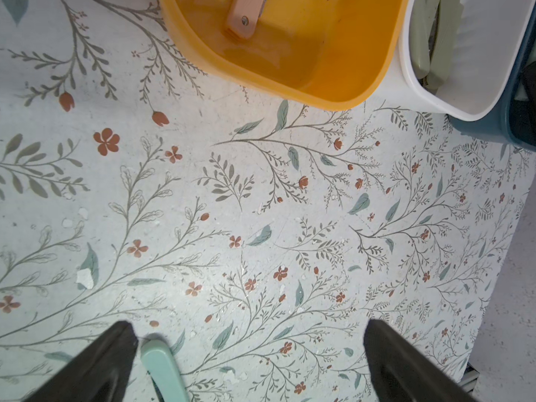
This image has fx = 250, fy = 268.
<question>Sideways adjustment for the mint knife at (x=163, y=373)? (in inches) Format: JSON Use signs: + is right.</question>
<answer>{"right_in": -3.3}</answer>
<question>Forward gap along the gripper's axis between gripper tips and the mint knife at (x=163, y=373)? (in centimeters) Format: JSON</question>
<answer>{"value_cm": 7.2}</answer>
